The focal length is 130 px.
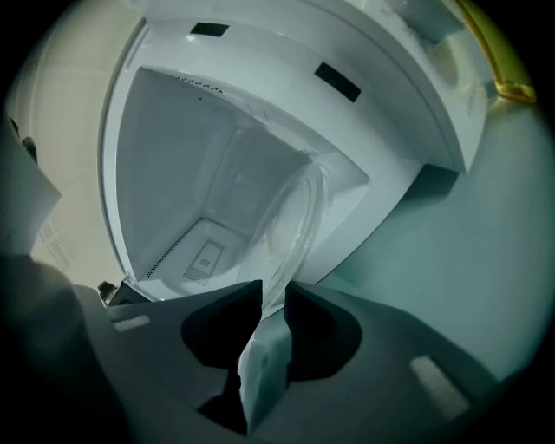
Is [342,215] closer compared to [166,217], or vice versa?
[342,215]

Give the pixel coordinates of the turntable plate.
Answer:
(296,217)

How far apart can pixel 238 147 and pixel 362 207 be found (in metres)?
0.302

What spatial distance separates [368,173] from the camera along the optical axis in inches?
2.49

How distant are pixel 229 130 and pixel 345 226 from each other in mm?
294

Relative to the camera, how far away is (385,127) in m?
0.049

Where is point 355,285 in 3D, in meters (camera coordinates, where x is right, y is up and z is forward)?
(0.067, -0.056, 0.094)

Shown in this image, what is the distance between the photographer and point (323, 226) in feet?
0.320

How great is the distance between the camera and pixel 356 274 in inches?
3.86

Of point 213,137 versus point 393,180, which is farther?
point 213,137

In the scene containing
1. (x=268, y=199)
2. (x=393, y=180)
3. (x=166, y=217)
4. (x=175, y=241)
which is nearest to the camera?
(x=393, y=180)

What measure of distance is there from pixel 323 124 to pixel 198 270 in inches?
12.84

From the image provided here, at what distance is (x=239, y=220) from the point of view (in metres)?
0.384

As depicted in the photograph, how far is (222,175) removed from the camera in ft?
1.042

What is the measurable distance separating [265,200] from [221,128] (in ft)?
0.668

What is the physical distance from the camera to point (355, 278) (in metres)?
0.098

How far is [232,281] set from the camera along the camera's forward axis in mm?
261

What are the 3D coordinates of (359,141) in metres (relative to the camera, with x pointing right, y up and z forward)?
(0.043, 0.040, 0.055)
